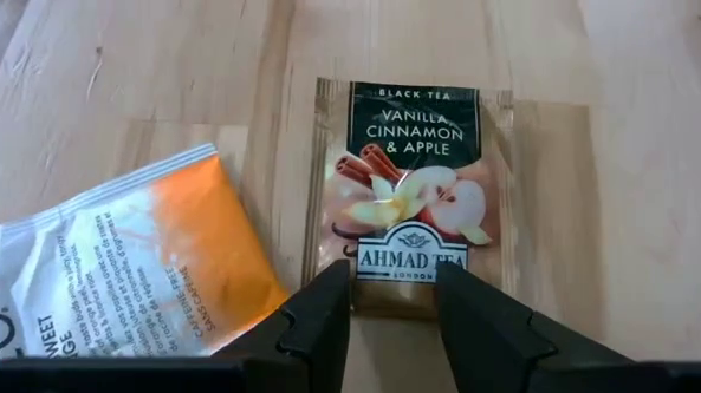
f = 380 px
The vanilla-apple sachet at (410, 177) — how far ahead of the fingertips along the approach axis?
~0.7 in
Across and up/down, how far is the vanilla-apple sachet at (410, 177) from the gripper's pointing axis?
right 0.2 in; up 1.0 in
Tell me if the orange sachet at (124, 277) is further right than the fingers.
no
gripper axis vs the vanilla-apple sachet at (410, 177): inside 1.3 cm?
no
